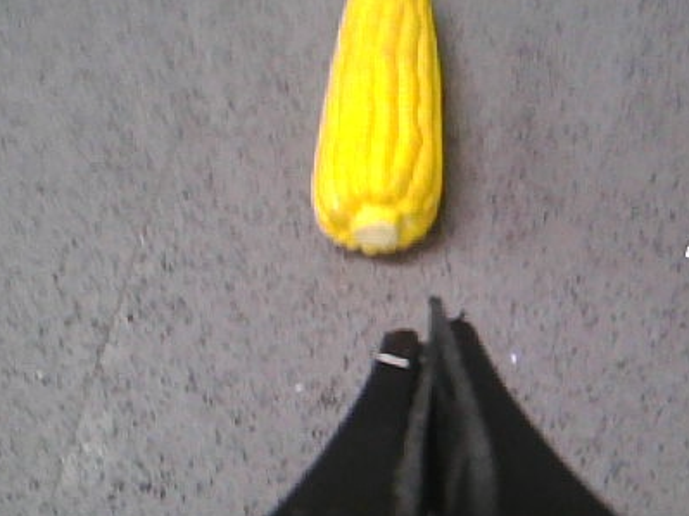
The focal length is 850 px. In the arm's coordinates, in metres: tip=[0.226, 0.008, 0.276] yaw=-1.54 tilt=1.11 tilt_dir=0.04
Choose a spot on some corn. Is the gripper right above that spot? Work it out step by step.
Corn: pixel (379, 149)
Where the gripper would land: below the picture
Error right in the picture ≈ -0.023 m
Error up in the picture ≈ 0.164 m
Picture right, in the arm's axes = (cos(yaw), sin(yaw)) = (cos(-1.54), sin(-1.54)) = (0.031, -1.000)
Picture up, in the arm's axes = (-sin(yaw), cos(yaw)) = (1.000, 0.031)
Move = error right × picture right + error up × picture up = -0.023 × (0.031, -1.000) + 0.164 × (1.000, 0.031) = (0.163, 0.028) m
Goal = tip + move = (0.226, 0.008) + (0.163, 0.028) = (0.389, 0.036) m
Length of the move = √(0.163² + 0.028²) = 0.165 m
Lined up (within 0.02 m)? 0.165 ≥ 0.02, so no
